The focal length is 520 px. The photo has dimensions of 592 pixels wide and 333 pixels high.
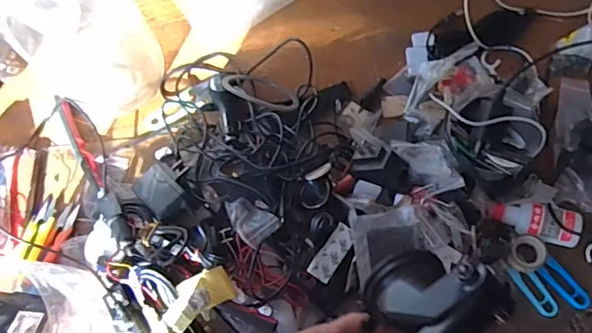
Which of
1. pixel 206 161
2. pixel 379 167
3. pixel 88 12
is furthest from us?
pixel 88 12

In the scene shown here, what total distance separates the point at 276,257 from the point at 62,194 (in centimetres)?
25.6

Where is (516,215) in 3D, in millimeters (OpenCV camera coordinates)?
(240, 54, 556)

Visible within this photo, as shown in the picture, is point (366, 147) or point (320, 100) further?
point (320, 100)

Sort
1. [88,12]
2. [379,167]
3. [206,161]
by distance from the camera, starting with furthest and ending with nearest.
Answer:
1. [88,12]
2. [206,161]
3. [379,167]

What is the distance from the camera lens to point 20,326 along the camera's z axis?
503 mm

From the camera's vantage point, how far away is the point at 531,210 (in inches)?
21.89

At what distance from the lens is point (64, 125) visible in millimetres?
620

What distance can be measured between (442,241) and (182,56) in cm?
37.4

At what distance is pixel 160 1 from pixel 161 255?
34.1 cm

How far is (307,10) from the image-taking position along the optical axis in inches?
26.27

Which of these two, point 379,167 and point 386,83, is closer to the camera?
point 379,167

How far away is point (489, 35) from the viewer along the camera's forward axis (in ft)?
2.097

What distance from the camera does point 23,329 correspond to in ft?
1.660

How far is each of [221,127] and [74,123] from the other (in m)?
0.173

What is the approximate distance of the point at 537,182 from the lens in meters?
0.572

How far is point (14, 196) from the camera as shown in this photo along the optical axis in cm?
58.0

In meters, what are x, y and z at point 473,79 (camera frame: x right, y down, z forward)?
(0.199, -0.096, 0.592)

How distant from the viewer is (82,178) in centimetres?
60.1

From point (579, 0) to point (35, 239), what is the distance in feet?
2.281

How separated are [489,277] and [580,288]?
12.01 inches

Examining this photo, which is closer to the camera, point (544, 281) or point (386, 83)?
point (544, 281)

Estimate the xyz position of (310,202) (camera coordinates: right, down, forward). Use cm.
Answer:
(1.6, 3.9, 54.9)
